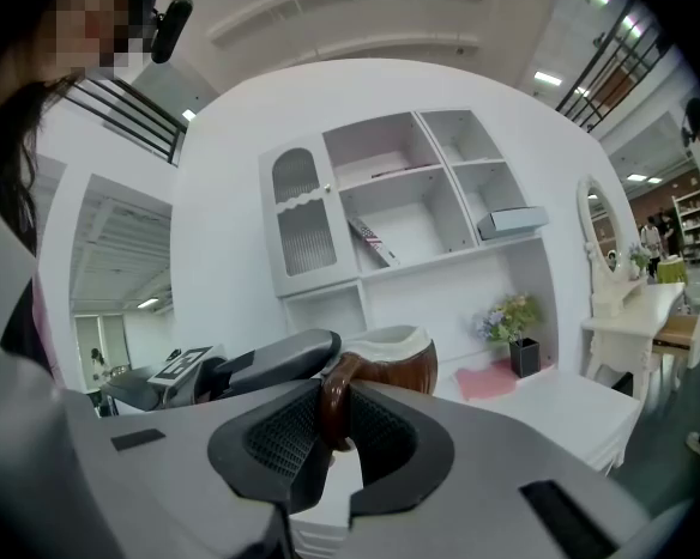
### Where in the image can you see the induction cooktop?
I don't see any induction cooktop in this image.

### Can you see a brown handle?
yep

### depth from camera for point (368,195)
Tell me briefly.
It's about 0.701 metres away.

